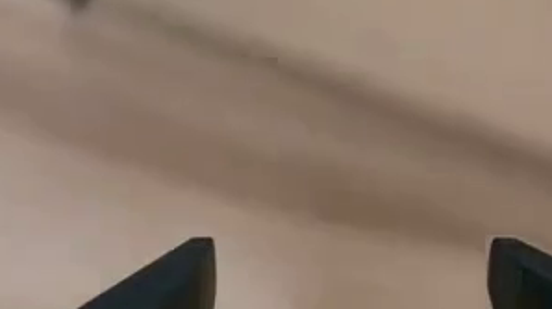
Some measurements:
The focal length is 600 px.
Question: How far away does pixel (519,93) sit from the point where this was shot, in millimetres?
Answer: That's 239 mm.

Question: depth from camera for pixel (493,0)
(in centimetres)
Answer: Looks like 24.2 cm.

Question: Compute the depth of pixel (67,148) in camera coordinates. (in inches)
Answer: The camera is 11.8 in from pixel (67,148).

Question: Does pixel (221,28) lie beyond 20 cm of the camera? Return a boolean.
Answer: True

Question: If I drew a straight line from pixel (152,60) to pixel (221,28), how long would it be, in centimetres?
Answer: roughly 6.1 cm

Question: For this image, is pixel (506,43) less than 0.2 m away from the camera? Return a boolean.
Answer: False

